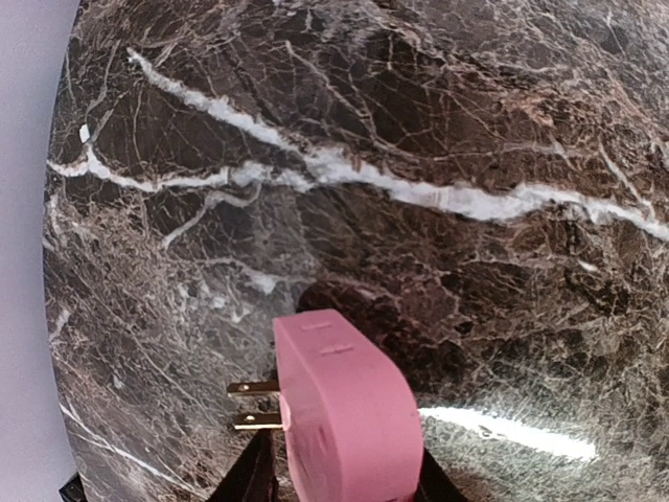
Pixel x=441, y=131 lies at roughly 83mm from the camera.
The vector from pixel x=441, y=131 to pixel x=62, y=298 has a length of 184mm.
Pixel x=382, y=213 sits 93mm from the camera.
In this image, the depth of pixel x=485, y=152 is roughly 81mm.
Pixel x=62, y=298 sits 148mm from the camera.
